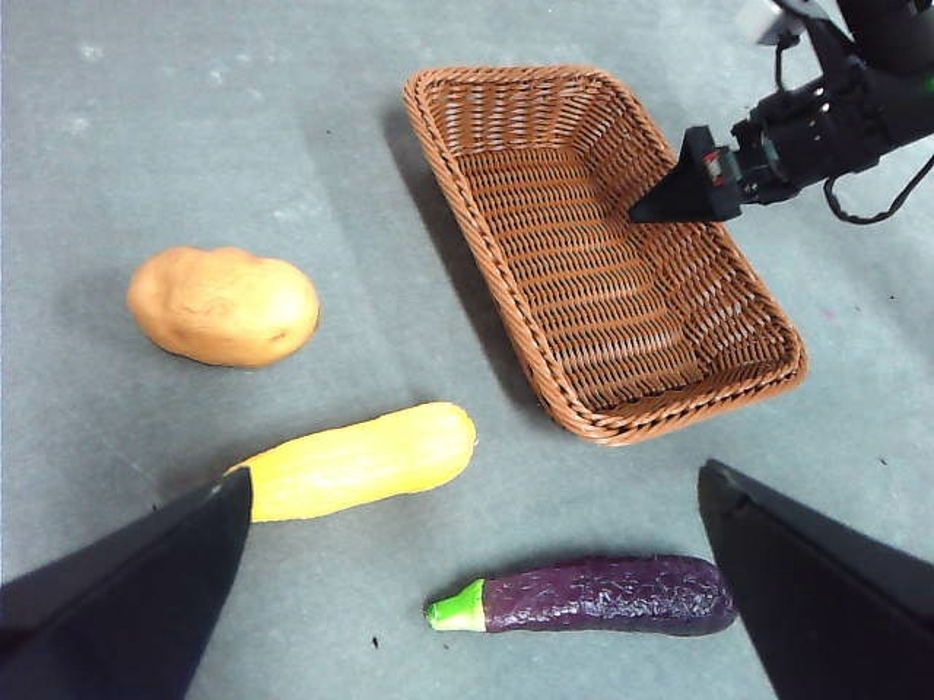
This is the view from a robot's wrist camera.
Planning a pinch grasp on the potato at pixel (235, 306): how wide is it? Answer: around 2.4 in
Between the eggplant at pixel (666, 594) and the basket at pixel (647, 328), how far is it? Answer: around 7.7 in
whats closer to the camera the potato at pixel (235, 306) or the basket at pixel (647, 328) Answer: the potato
